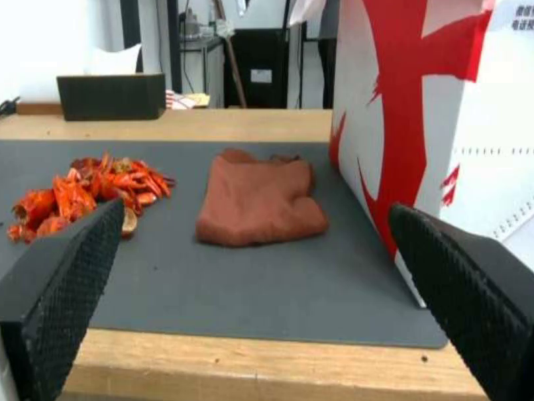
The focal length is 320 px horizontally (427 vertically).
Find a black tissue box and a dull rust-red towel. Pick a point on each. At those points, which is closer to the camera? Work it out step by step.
Black tissue box: at (91, 97), depth ≈ 75.5 cm
Dull rust-red towel: at (258, 201), depth ≈ 34.6 cm
Depths: 34.6 < 75.5
Closer: dull rust-red towel
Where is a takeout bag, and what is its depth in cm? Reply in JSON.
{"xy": [437, 133], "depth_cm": 22.6}
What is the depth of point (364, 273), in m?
0.286
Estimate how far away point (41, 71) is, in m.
0.851
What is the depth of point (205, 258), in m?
0.308
